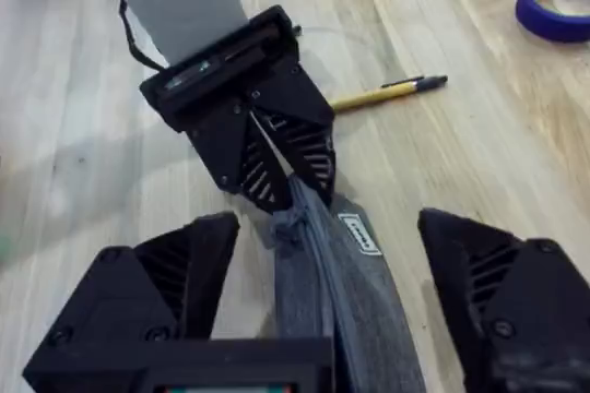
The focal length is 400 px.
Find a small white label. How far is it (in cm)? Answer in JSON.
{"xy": [351, 219], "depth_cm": 27.9}
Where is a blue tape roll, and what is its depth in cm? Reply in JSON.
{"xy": [559, 27], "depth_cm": 39.1}
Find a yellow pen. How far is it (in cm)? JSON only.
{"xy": [422, 83], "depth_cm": 38.7}
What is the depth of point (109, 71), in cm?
46.1
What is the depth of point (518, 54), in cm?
40.4
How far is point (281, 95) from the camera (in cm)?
25.4
